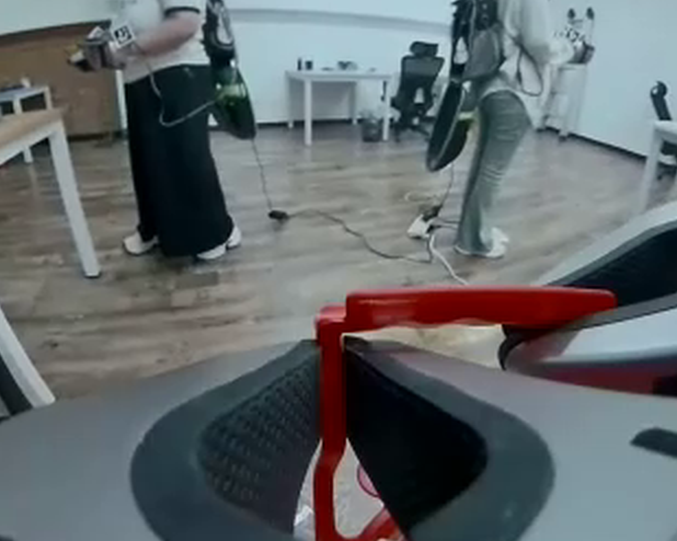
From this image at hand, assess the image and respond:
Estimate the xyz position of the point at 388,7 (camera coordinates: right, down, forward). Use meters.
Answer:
(0.704, -3.338, 3.404)

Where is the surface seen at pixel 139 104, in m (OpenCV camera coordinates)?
(-0.790, -0.615, 1.064)

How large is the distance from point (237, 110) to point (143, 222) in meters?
0.726

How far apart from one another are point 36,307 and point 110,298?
0.345m

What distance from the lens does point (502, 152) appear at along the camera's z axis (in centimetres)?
134.0

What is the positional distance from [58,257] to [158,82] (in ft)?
3.678

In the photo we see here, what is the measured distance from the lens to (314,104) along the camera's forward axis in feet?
13.122

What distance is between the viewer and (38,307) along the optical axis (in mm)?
1156

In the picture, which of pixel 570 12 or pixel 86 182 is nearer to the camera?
pixel 86 182

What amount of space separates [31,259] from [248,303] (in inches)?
49.26

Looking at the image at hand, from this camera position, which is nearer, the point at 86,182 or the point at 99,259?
the point at 99,259

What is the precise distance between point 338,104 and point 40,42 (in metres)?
3.911

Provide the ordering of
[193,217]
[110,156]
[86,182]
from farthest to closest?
1. [110,156]
2. [86,182]
3. [193,217]

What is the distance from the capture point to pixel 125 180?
233.8 cm

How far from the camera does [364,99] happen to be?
13.550 feet

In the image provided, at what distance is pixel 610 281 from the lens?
0.116m

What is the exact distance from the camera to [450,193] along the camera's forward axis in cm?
234.0

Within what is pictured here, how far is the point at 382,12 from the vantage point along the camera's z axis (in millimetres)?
3421

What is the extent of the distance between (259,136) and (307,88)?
0.862 m

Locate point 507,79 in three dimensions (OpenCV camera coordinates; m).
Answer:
(0.708, -0.741, 1.130)

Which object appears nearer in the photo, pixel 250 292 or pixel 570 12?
pixel 250 292

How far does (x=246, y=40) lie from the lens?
3.197 metres

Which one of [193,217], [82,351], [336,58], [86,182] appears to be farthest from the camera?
[336,58]
